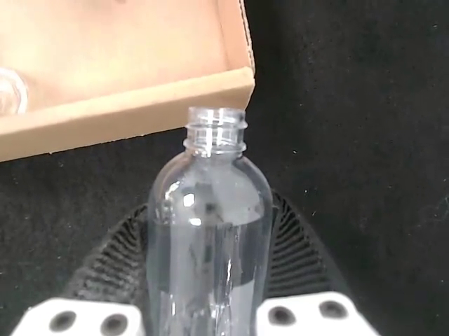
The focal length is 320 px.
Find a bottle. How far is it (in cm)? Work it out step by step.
Pixel: (211, 202)
Endpoints: (148, 220), (271, 224)
Size in pixels = √((271 - 148)² + (224 - 220)²) = 123 px
True size ≈ 4.3 cm
Depth = focal length · true size / size in pixels = 320 · 4.3 / 123 = 11.2 cm
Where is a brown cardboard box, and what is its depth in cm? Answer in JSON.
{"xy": [113, 69], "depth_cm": 16.6}
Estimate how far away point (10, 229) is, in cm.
16.6
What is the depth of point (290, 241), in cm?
10.3
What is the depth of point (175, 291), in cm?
10.6
